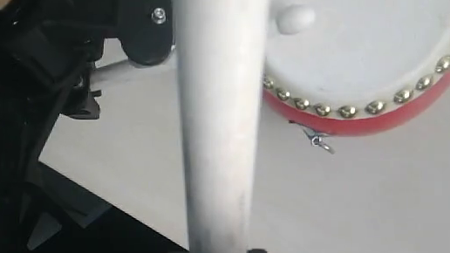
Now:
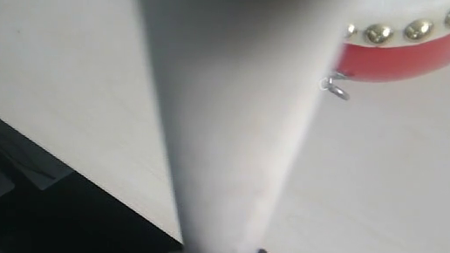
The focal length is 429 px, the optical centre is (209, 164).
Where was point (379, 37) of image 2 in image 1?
[348, 114]
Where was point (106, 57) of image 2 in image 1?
[139, 114]
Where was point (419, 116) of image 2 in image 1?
[399, 149]
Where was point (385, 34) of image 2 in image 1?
[352, 111]
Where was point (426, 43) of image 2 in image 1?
[382, 115]
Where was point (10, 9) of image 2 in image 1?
hidden
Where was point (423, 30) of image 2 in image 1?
[379, 107]
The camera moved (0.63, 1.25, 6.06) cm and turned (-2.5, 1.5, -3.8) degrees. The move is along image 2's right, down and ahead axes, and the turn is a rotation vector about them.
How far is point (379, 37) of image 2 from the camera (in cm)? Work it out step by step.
Same point in image 1: (348, 114)
Lens distortion: small
Without the rotation = (348, 114) rotated by (2.5, -1.5, 3.8) degrees = (340, 104)
Disparity in y = 104 - 37 = 67 px
Pixels from centre = 104 - 164 = -60 px
Depth = (focal length · move down - pixels from centre · move ahead) / disparity = (429 · 1.25 - (-60) · 6.06) / 67 = (536.25 - (-363.6)) / 67 = 899.85 / 67 = 13.4 cm
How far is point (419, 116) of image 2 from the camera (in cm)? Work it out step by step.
Same point in image 1: (399, 149)
Lens distortion: small
Without the rotation = (399, 149) rotated by (2.5, -1.5, 3.8) degrees = (387, 143)
Disparity in x = 387 - 419 = -32 px
Pixels from centre = 387 - 209 = 178 px
Depth = (focal length · move right - pixels from centre · move ahead) / disparity = (429 · 0.63 - 178 · 6.06) / (-32) = (270.27 - 1078.68) / (-32) = -808.41 / (-32) = 25.3 cm
